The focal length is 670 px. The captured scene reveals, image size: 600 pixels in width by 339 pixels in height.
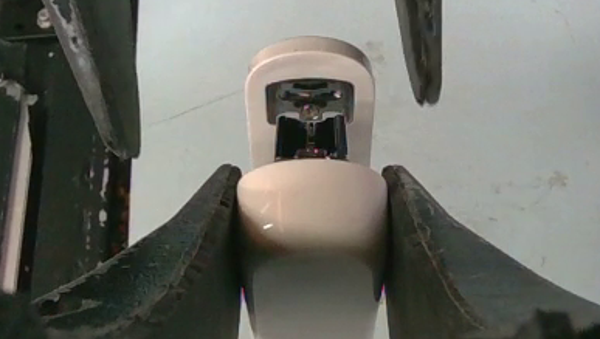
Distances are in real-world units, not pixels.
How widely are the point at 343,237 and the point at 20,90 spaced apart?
38.5 centimetres

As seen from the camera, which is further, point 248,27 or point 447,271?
point 248,27

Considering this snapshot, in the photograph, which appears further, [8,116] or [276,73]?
[8,116]

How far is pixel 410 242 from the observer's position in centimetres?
10.2

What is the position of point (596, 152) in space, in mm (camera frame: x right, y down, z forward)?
(191, -11, 426)

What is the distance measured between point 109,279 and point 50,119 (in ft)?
1.25

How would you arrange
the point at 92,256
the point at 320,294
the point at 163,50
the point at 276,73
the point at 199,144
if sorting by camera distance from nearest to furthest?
the point at 320,294
the point at 276,73
the point at 92,256
the point at 199,144
the point at 163,50

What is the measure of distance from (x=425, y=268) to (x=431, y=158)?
1.123 feet

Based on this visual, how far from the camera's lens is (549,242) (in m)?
0.40

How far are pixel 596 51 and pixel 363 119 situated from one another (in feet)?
1.21

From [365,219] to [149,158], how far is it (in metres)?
0.33

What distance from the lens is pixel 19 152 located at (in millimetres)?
426

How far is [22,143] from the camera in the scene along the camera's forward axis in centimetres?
42.9

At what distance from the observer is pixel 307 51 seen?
0.474 ft

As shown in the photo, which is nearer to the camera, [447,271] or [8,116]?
[447,271]

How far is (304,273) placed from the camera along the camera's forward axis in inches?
4.75

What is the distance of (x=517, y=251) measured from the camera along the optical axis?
1.309ft

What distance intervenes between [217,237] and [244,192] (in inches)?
0.56

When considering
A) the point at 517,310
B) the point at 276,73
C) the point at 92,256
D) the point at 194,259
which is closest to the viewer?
the point at 517,310

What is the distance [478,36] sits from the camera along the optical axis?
0.47 m

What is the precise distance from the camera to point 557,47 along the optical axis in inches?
18.19

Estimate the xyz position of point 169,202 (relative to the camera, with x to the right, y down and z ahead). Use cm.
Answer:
(-8.0, 1.9, 41.6)

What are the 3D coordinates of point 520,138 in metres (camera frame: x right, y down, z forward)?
(0.143, -0.021, 0.432)
